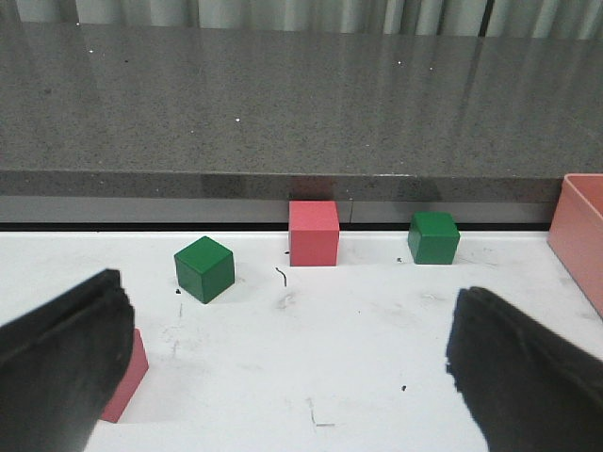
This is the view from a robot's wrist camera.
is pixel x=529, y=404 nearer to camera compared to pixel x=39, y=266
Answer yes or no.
Yes.
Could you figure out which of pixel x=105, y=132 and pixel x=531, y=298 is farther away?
Pixel x=105, y=132.
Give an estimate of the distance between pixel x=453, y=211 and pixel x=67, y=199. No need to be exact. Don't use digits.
Five hundred nine millimetres.
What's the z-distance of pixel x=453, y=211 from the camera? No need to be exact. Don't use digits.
Six hundred thirty-one millimetres.
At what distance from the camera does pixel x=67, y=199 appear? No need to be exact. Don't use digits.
Five hundred ninety-eight millimetres.
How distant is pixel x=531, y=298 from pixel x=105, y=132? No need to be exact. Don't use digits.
Five hundred ninety-six millimetres.
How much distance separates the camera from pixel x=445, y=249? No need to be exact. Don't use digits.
Five hundred seventy-nine millimetres.
